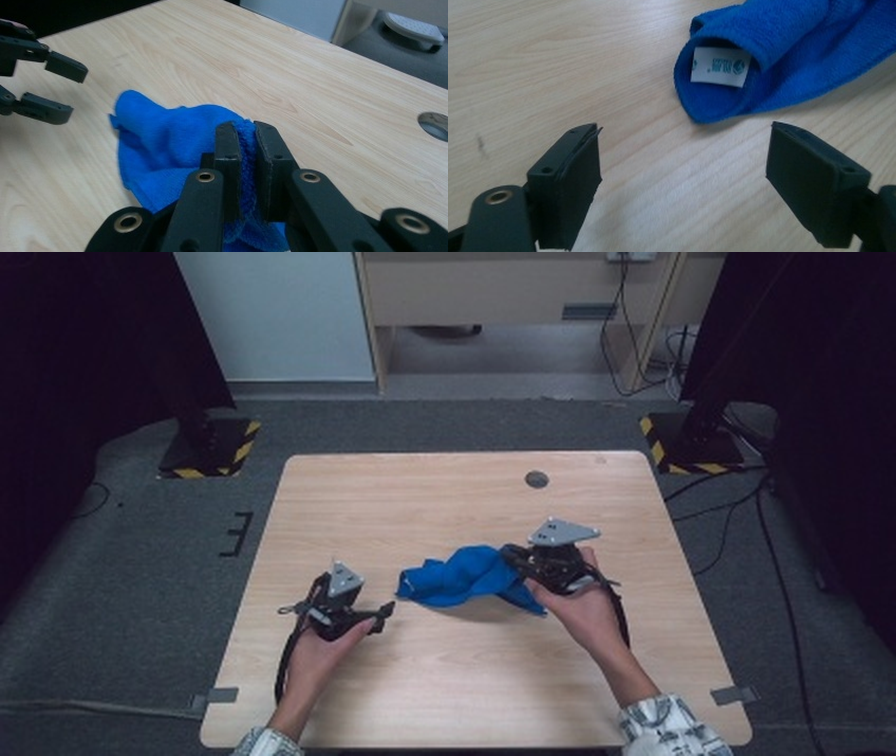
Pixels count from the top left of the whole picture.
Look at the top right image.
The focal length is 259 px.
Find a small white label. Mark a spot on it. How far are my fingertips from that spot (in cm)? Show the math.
Where the fingertips would meet: at (679, 142), depth ≈ 11.4 cm
Small white label: at (722, 67), depth ≈ 14.6 cm
Ahead = object depth − fingertip depth = 14.6 − 11.4 = 3.2 cm
Right of the fingertips ≈ 2.7 cm
Down from the fingertips ≈ -4.0 cm
Total distance = √(ahead² + right² + down²) = √(3.2² + 2.7² + (-4.0)²) = 5.8 cm
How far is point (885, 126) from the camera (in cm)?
15.2
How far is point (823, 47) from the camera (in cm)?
15.9
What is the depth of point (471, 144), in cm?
14.2
